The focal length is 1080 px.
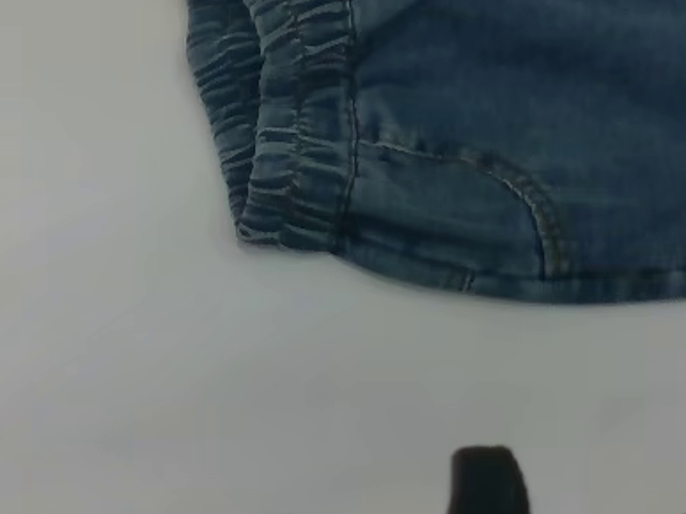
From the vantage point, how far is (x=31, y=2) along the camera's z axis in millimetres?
566

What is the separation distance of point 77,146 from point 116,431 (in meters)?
0.152

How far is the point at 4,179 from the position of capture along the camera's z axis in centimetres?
50.4

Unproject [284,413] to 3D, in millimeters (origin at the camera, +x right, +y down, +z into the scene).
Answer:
(-23, 62, 426)

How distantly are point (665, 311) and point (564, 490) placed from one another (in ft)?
0.299

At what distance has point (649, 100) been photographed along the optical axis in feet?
1.567

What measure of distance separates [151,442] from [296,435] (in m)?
0.056

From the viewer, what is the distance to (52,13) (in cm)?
56.0

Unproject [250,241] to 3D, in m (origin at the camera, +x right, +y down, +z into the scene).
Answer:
(-0.040, -0.007, 0.470)

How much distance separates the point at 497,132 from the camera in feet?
1.562

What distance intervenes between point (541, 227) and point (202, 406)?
0.520ft

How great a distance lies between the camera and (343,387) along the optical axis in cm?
43.1

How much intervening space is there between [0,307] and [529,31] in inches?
10.30

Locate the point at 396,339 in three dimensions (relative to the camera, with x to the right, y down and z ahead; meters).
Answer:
(0.022, 0.034, 0.443)

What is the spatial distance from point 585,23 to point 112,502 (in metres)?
0.291

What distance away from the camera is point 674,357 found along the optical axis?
429 mm

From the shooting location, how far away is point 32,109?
527mm

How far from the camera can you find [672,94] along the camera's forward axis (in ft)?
1.568
